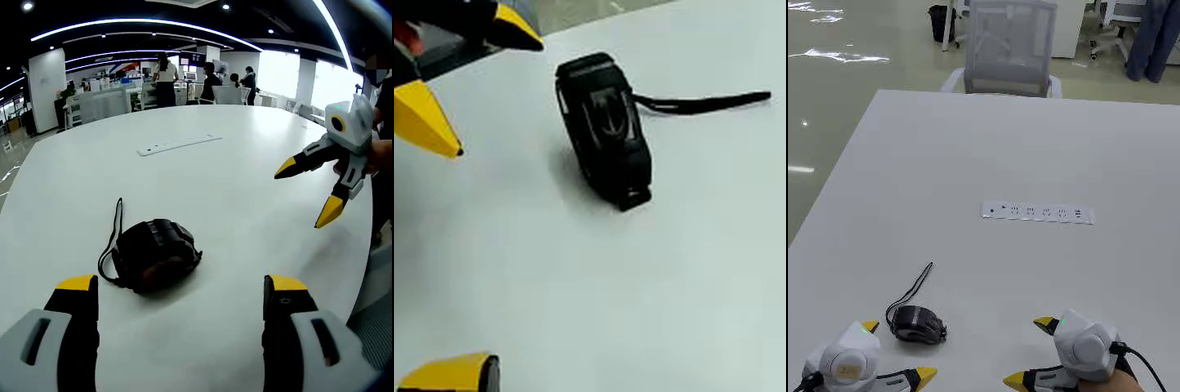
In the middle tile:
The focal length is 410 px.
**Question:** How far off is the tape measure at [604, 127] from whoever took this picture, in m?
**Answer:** That's 0.25 metres.

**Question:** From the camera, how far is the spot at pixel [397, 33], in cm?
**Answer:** The depth is 26 centimetres.

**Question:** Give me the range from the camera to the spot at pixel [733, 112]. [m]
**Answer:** About 0.33 metres.

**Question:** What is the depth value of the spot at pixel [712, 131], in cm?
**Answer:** 32 centimetres.

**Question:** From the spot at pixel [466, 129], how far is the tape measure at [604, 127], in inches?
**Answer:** About 8 inches.

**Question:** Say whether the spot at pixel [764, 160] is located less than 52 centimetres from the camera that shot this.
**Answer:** Yep

